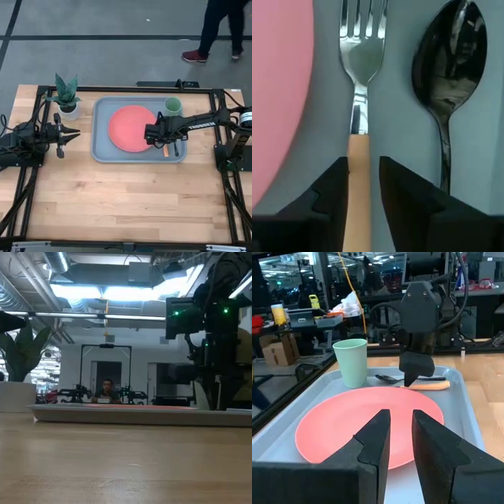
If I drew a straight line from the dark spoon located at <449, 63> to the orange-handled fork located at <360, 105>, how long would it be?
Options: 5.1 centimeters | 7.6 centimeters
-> 5.1 centimeters
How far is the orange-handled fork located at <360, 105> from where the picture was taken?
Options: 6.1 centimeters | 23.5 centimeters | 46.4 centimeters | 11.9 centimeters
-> 11.9 centimeters
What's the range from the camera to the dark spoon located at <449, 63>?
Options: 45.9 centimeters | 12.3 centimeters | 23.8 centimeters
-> 12.3 centimeters
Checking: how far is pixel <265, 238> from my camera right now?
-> 3.2 centimeters
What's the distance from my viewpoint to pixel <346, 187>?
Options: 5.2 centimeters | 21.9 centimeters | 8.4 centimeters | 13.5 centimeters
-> 8.4 centimeters
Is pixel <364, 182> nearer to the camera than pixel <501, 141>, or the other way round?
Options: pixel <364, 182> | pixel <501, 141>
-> pixel <364, 182>
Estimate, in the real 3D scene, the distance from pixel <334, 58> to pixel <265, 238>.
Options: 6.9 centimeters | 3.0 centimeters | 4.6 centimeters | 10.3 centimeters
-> 10.3 centimeters
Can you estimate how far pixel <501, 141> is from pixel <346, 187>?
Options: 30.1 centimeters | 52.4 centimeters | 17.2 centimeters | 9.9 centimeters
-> 9.9 centimeters
